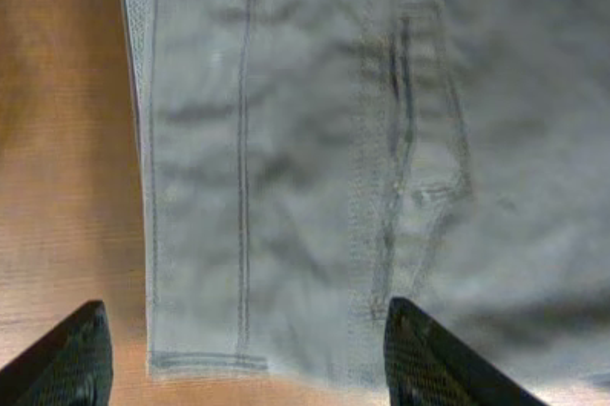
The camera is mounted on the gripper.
Is the cloth at x=436, y=43 within 5 centimetres of the gripper's line of approach? Yes or no? No
